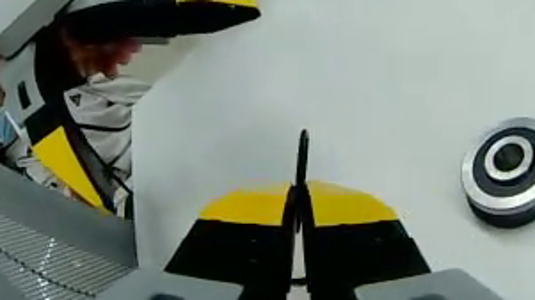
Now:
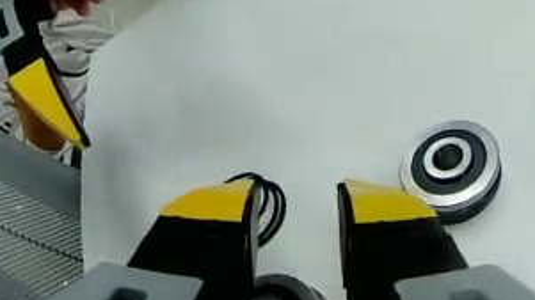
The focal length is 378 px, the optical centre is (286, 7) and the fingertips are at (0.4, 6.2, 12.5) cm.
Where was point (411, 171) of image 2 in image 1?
[473, 176]
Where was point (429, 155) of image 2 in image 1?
[489, 157]
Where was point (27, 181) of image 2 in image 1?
[81, 237]
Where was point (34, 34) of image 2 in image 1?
[56, 102]
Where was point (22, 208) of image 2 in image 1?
[80, 264]
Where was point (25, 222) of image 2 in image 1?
[83, 277]
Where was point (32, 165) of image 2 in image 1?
[85, 221]
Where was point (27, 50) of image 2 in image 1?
[48, 119]
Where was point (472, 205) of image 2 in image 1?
out of view
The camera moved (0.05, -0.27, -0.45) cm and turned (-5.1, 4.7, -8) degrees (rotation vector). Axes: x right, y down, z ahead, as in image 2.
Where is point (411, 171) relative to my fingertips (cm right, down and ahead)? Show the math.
Match in image 1: (473, 176)
Lens distortion: too large to triangulate
Estimated depth ~ 13.7 cm
Right of the camera ~ 5.0 cm
Down from the camera ~ 6.6 cm
From the fingertips = (right, down, depth) - fingertips = (5.0, 6.6, 13.7) - (0.4, 6.2, 12.5) = (4.6, 0.4, 1.2) cm
Is that point where the fingertips would close? maybe
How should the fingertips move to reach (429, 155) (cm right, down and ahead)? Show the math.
Match in image 1: (489, 157)
Lens distortion: too large to triangulate
Estimated depth ~ 13.6 cm
Right of the camera ~ 5.7 cm
Down from the camera ~ 5.9 cm
From the fingertips = (right, down, depth) - fingertips = (5.7, 5.9, 13.6) - (0.4, 6.2, 12.5) = (5.3, -0.3, 1.1) cm
Is that point where the fingertips would close? no
